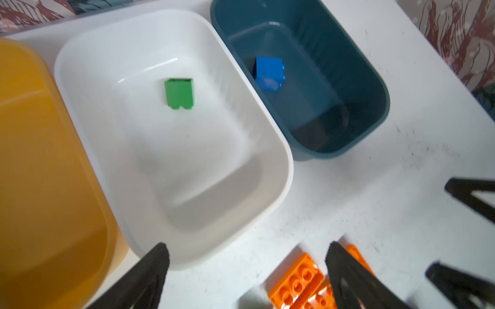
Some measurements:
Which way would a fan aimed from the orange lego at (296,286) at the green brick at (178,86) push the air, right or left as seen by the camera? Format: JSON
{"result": "left"}
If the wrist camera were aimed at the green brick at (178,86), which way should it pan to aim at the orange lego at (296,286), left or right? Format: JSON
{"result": "right"}
